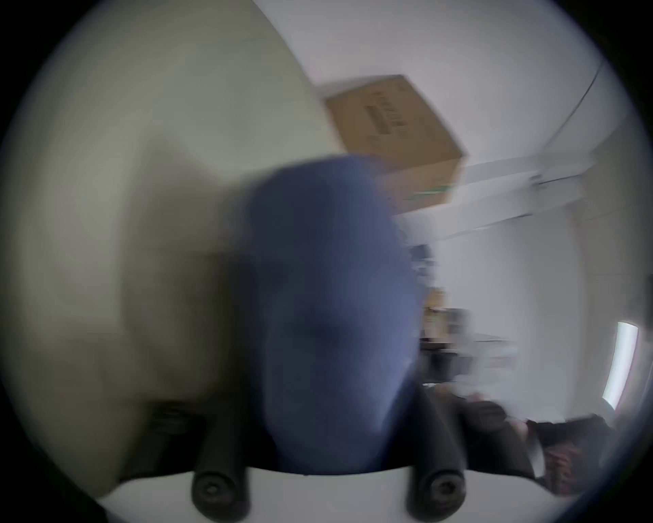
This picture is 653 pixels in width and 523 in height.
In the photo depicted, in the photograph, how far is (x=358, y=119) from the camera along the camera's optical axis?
0.72 m

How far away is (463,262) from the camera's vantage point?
2469 mm

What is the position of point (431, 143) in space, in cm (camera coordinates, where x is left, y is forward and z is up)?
(-42.4, 61.4, 48.0)

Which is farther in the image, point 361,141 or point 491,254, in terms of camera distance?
point 491,254

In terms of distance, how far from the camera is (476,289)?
92.75 inches

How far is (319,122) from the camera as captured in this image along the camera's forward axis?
0.48m

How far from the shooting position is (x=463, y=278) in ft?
8.05

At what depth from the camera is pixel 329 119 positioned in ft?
2.54

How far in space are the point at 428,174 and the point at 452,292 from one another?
7.988 feet

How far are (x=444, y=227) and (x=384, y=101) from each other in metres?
2.40

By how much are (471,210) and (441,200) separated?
6.728 ft

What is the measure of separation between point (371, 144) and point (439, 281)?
2529 millimetres

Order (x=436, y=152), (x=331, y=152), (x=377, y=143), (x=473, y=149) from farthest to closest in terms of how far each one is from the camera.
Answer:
(x=473, y=149) > (x=377, y=143) > (x=436, y=152) > (x=331, y=152)

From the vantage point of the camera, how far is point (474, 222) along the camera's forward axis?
2375 mm

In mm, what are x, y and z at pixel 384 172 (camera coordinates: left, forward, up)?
(-223, 680, 348)

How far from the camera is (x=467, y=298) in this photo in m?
2.40

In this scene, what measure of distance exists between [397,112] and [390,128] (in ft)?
0.37

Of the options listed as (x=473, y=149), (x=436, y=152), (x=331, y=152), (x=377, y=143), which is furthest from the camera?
(x=473, y=149)

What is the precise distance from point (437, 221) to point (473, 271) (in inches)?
37.34

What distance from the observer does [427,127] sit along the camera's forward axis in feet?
2.03

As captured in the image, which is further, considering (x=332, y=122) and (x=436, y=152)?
(x=332, y=122)

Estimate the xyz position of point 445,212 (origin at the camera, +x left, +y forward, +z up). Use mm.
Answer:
(-1812, 2549, 767)

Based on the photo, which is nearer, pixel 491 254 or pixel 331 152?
pixel 331 152
